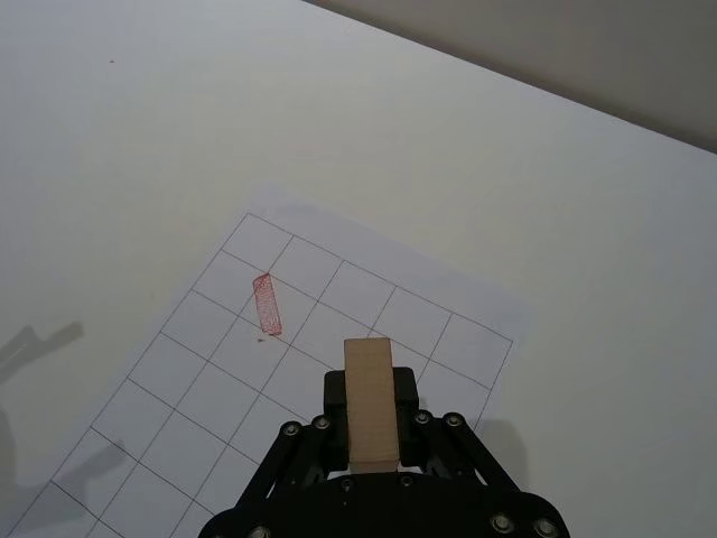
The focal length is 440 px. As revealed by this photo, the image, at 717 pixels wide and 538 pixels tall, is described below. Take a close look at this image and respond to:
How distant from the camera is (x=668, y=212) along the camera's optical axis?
0.286m

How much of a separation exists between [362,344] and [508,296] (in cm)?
13.9

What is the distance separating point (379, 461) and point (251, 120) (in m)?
0.276

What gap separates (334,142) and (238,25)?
15.9cm

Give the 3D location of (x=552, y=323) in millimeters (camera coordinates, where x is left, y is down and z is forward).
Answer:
(-119, 33, 266)

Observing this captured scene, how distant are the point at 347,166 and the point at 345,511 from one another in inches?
9.85

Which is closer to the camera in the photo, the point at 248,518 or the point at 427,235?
the point at 248,518

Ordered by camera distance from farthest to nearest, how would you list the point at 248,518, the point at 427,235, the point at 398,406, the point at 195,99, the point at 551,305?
1. the point at 195,99
2. the point at 427,235
3. the point at 551,305
4. the point at 398,406
5. the point at 248,518

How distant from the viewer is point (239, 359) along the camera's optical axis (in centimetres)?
26.8

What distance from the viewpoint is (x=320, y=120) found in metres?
0.334

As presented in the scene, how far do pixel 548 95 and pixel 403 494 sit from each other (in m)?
0.316

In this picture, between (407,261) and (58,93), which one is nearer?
(407,261)

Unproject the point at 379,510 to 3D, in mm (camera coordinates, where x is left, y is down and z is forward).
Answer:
(-6, 58, 106)

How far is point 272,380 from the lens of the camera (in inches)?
10.33

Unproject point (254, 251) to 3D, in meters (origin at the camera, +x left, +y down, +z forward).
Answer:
(0.068, -0.012, 0.296)

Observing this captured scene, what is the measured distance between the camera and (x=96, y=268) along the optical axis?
29.8 centimetres

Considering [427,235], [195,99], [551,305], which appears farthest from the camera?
[195,99]

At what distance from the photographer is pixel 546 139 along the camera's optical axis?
314 millimetres

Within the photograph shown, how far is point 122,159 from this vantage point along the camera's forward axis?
13.10 inches

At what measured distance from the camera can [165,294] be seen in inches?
11.32

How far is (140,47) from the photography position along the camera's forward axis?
1.245ft

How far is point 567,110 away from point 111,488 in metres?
0.384
